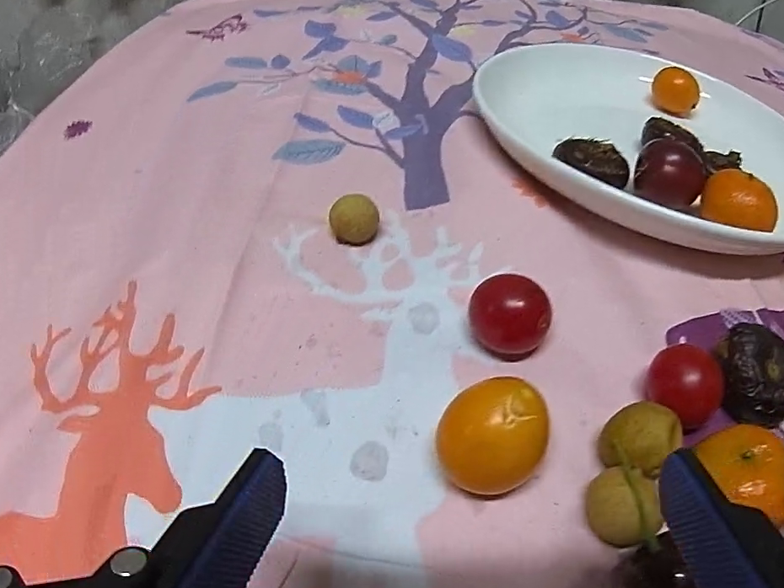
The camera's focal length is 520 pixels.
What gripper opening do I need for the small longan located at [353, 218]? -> Somewhere near 2.4 centimeters.
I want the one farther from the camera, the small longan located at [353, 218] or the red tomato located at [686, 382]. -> The small longan, it's more distant.
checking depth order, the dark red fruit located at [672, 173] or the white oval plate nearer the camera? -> Looks like the dark red fruit.
